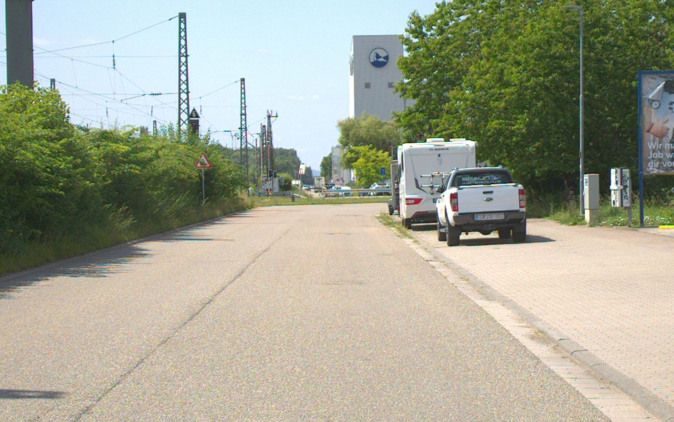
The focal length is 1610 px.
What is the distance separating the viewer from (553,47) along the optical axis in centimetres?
5497

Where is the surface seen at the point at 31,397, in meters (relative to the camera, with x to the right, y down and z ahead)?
(-2.13, 1.29, 11.25)

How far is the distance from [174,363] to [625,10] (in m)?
46.1

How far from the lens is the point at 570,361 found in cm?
1377

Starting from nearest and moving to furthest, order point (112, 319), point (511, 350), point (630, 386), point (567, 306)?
point (630, 386), point (511, 350), point (112, 319), point (567, 306)

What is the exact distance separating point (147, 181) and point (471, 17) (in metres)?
23.0

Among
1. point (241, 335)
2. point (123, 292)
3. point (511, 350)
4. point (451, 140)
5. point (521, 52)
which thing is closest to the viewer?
point (511, 350)

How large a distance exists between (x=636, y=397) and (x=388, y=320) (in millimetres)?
6211

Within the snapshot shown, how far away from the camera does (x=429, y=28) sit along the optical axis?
60939 millimetres

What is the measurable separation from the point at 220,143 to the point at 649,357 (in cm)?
6056

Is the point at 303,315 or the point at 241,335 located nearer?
the point at 241,335

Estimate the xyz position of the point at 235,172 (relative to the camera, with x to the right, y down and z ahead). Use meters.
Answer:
(-4.60, -1.73, 73.18)

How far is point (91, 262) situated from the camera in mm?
29430

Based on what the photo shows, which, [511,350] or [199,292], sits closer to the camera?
[511,350]

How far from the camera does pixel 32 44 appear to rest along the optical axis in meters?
44.3

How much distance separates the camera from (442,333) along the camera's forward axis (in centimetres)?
1603

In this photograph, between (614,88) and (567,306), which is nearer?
(567,306)

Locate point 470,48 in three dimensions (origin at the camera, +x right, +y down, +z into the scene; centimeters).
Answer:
(500, -606, 6040)

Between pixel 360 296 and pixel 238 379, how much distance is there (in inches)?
351

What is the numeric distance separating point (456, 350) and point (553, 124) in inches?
1656

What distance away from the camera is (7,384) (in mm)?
12017

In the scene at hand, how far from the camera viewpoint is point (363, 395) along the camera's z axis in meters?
11.5

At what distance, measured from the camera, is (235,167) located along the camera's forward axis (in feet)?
243
